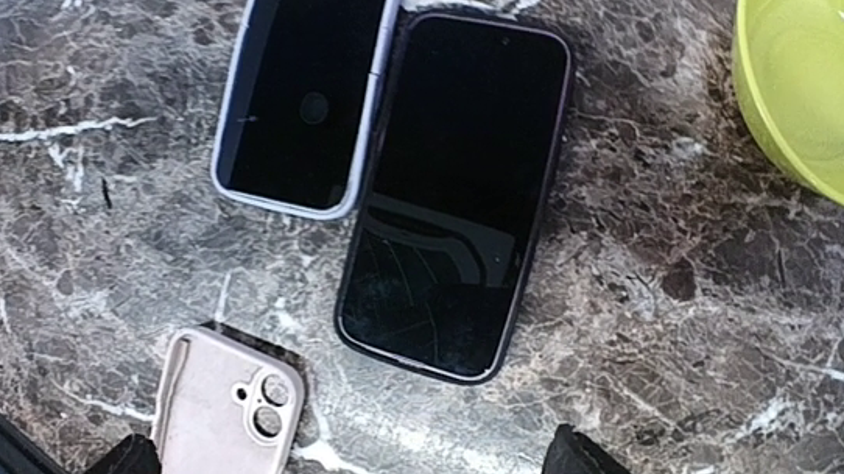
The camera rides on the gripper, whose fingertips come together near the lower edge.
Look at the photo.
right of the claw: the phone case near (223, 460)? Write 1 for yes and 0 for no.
0
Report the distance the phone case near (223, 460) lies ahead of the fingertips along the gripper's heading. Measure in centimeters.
10.5
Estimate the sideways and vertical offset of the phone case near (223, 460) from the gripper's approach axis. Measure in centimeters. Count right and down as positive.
[-6.8, 14.4]
